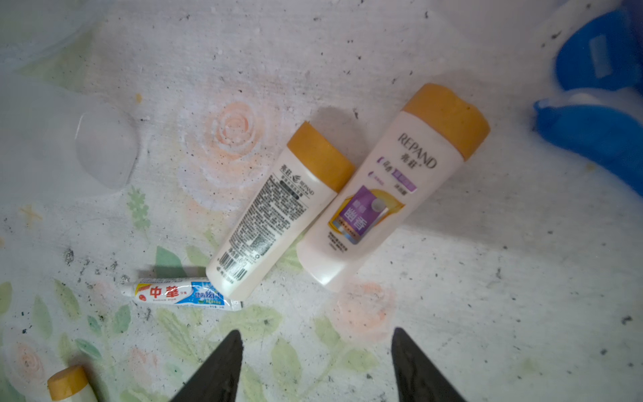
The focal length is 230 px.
Would a 6 centimeters slot accommodate the white orange-capped bottle at (438, 130) widthwise?
=> yes
Roughly how far is the toothpaste tube at (195, 292) from the lid at (454, 118) in the actual scene, in cm? Leave out the unit.
=> 20.6
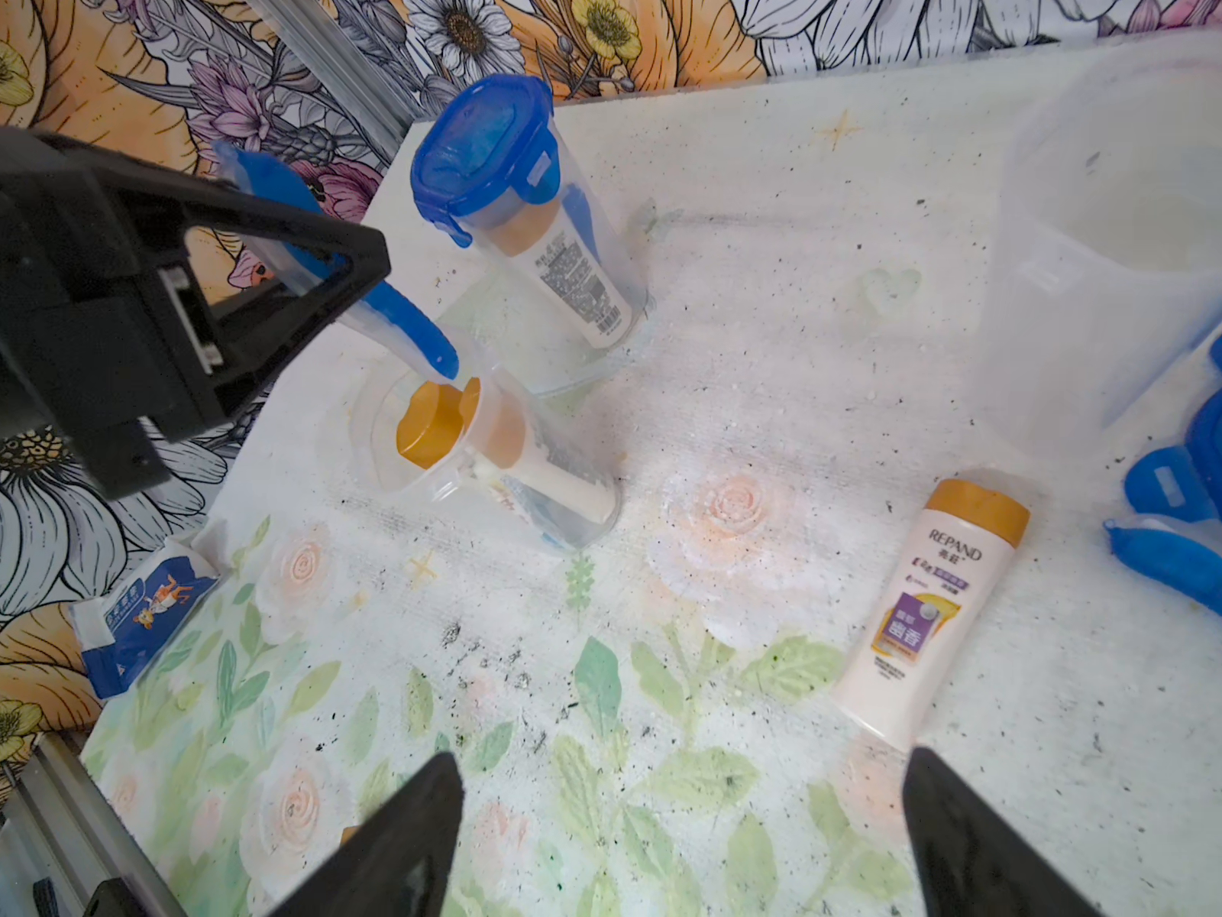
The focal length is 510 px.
Roughly how far is the blue lid at (486, 150) from the bottle at (960, 545) in the actual scene, in cm? Leave out the unit.
=> 29.5
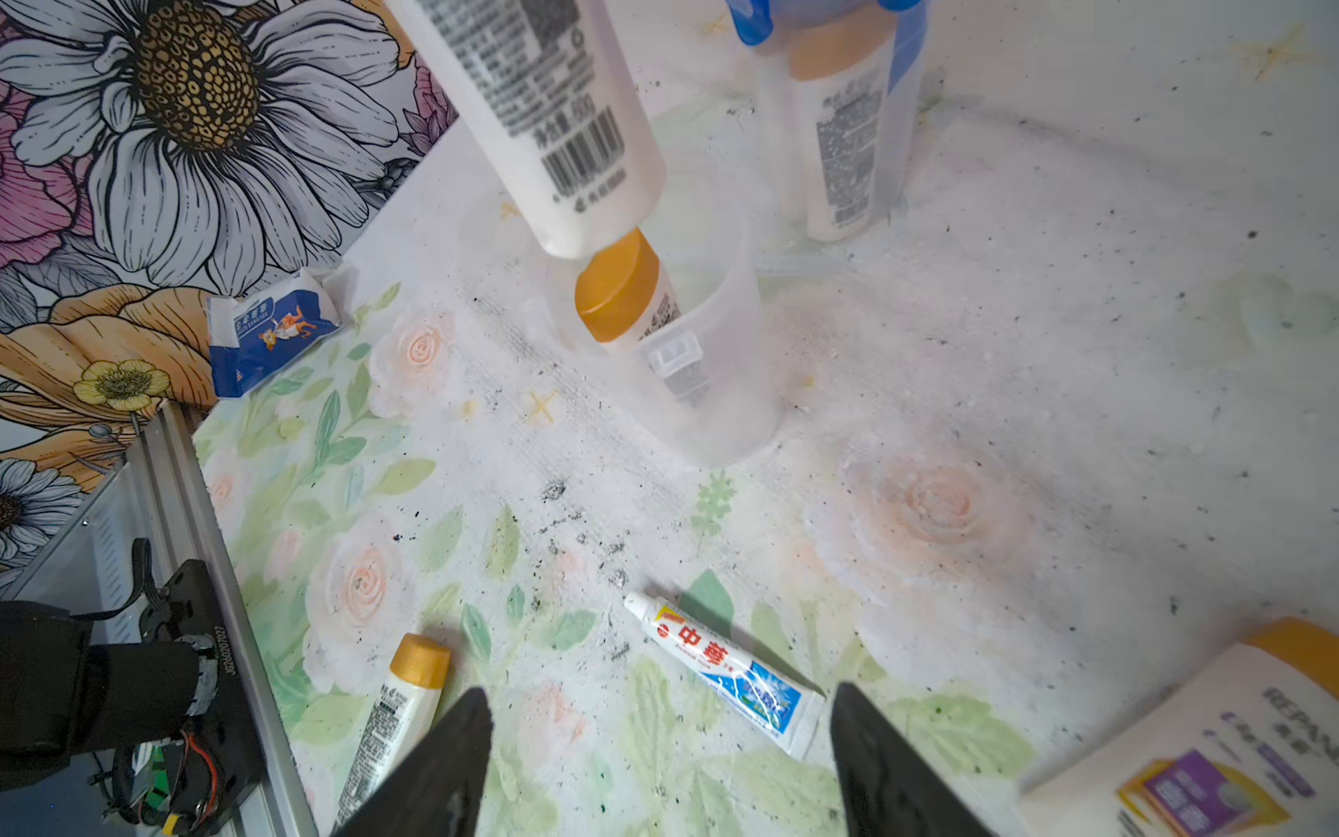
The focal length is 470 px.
Roughly how far is the toothpaste tube at (778, 704) from the blue-white packet at (267, 326) in the actual scene, in cm? Leave out the unit.
=> 49.2
